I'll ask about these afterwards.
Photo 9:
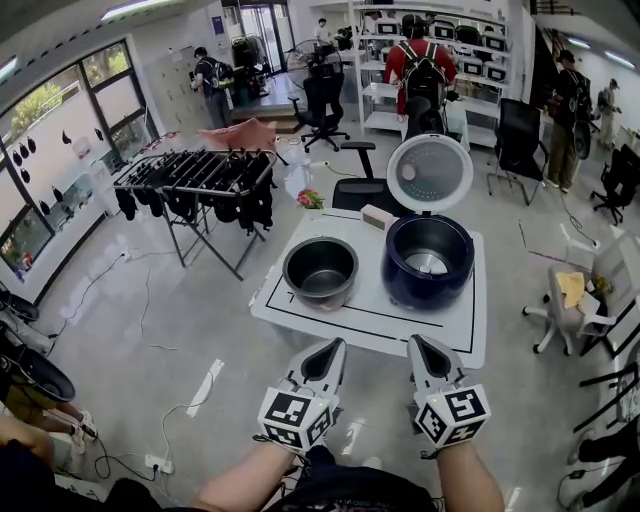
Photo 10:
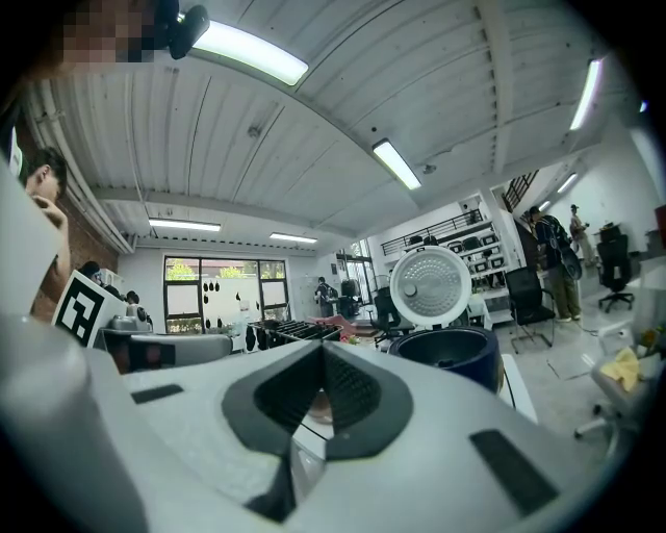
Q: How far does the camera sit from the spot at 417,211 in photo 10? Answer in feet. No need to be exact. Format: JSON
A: {"value_ft": 11}
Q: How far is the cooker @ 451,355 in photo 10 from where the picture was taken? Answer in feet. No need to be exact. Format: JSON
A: {"value_ft": 1}
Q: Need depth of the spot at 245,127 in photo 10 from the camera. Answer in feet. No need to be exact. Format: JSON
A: {"value_ft": 4}
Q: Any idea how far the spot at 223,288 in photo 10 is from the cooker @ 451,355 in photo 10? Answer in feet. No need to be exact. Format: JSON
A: {"value_ft": 15}
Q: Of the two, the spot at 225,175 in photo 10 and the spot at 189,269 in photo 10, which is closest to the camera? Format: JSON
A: {"value": "spot at 225,175 in photo 10"}
